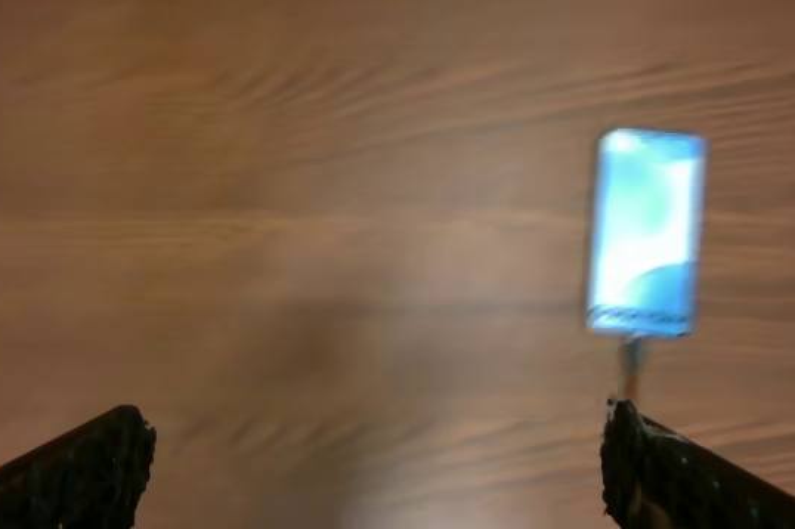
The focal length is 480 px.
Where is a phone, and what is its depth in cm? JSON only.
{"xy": [643, 235], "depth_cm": 37.5}
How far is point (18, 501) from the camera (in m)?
0.064
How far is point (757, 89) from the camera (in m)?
0.387
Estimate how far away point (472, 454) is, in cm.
37.1
